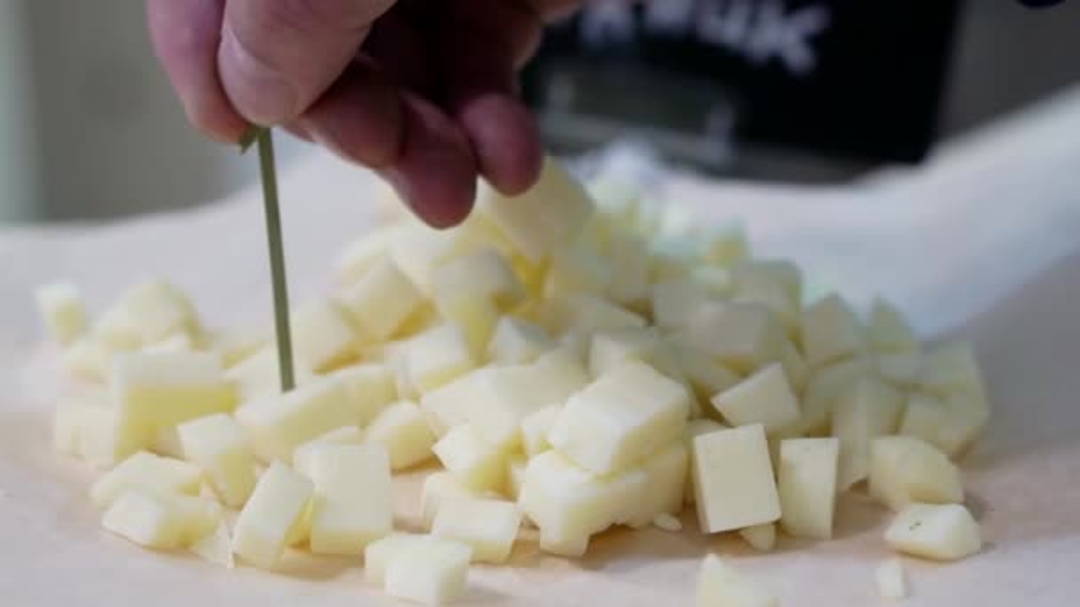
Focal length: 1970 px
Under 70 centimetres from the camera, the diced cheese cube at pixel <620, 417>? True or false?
true
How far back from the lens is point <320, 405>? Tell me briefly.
Estimated at 29.8 centimetres.
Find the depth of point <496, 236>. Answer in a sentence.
Its depth is about 34.0 centimetres.
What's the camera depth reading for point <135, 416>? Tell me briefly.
30.1 centimetres or so.
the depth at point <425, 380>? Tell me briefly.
30.4 centimetres from the camera.
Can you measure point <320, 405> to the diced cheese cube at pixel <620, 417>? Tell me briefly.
roughly 5.0 centimetres
